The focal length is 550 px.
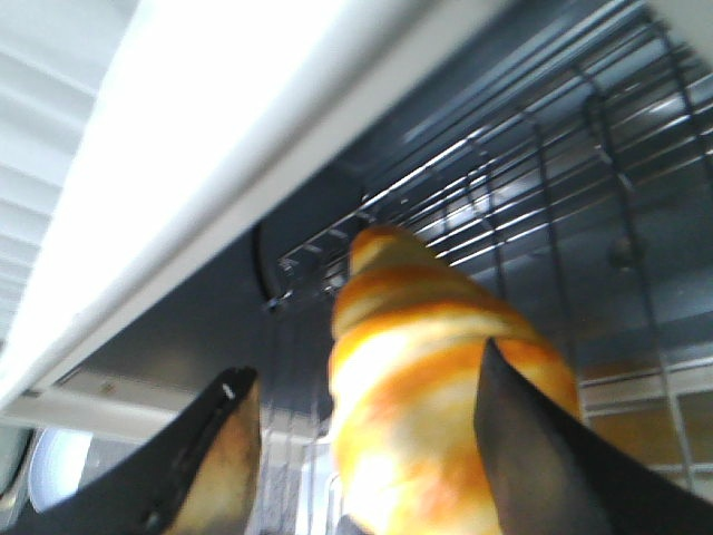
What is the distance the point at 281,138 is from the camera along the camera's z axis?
71 mm

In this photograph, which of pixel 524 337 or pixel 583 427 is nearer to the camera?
pixel 583 427

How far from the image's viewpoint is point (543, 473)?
7.9 centimetres

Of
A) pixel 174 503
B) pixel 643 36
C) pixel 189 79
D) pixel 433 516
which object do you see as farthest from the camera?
pixel 643 36

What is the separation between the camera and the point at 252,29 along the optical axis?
0.258 ft

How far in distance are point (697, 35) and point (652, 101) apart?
0.20 meters

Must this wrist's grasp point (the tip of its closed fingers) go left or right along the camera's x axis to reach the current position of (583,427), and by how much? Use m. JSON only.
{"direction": "right", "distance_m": 0.032}

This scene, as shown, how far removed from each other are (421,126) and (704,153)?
15.4 centimetres

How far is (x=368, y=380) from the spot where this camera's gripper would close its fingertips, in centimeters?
4.2

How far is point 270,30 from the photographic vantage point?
0.07m

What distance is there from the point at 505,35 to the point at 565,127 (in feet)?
0.19

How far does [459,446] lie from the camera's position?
13.7cm

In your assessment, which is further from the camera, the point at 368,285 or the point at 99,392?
the point at 99,392

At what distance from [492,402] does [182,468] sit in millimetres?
55

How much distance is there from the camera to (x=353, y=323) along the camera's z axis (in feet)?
0.57

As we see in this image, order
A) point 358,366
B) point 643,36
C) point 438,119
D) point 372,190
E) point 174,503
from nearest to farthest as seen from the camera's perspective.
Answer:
point 174,503 → point 358,366 → point 643,36 → point 438,119 → point 372,190

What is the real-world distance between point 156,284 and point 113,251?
0.036ft

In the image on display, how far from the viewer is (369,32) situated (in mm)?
55

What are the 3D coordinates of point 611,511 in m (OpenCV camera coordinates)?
(0.030, 0.029, 0.064)

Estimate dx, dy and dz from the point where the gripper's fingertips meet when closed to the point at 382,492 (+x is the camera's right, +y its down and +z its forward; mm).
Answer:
(5, 31, 29)

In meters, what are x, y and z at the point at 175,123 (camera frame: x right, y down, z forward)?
(-0.033, -0.025, 0.104)

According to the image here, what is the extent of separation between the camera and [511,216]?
0.28m

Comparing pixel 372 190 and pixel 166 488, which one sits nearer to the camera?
pixel 166 488

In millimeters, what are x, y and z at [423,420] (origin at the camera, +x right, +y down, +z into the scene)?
(18, 43, 141)

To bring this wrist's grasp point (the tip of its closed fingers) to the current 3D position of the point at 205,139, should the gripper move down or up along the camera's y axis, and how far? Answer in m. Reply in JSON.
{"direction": "up", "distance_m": 0.049}

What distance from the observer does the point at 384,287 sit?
6.91 inches

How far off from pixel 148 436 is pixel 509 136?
0.23 meters
